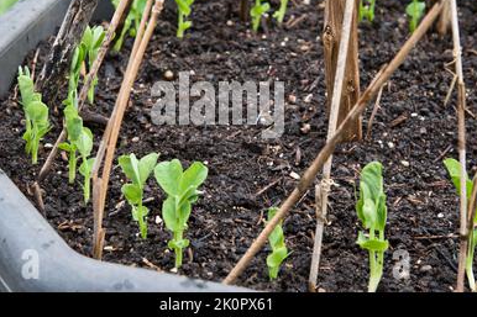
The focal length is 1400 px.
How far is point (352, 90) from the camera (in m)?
1.041
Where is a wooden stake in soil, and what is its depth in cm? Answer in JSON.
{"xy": [337, 137], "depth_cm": 81.2}
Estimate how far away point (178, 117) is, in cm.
111.2
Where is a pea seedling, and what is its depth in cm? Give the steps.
Position in the image: (372, 220)
Edges: (371, 163), (375, 291)
Apparent size = sqrt((375 - 371)**2 + (291 - 163)**2) = 128 px
Actual size ~ 8.2 cm
Depth = focal length * actual size / apparent size = 1400 * 8.2 / 128 = 89.7 cm
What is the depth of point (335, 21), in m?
1.014
